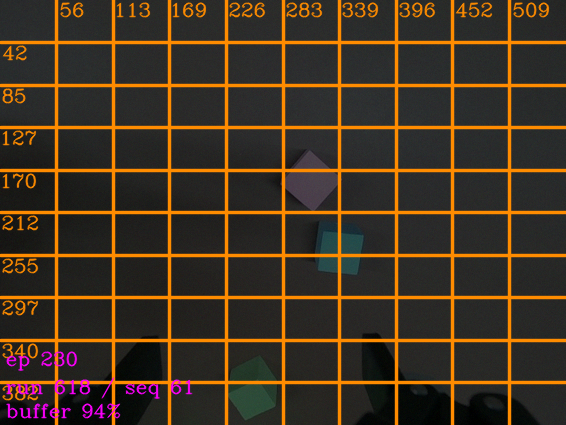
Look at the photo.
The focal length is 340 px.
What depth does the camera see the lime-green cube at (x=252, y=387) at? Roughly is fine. 546 millimeters
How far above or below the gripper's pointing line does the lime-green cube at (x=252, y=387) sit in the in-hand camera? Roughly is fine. 261 millimeters down
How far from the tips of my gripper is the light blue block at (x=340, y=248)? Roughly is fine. 334 millimeters
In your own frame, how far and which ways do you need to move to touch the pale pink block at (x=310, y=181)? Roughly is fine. 48 millimeters right, 69 millimeters up and 305 millimeters forward
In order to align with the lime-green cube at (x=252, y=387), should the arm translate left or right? left
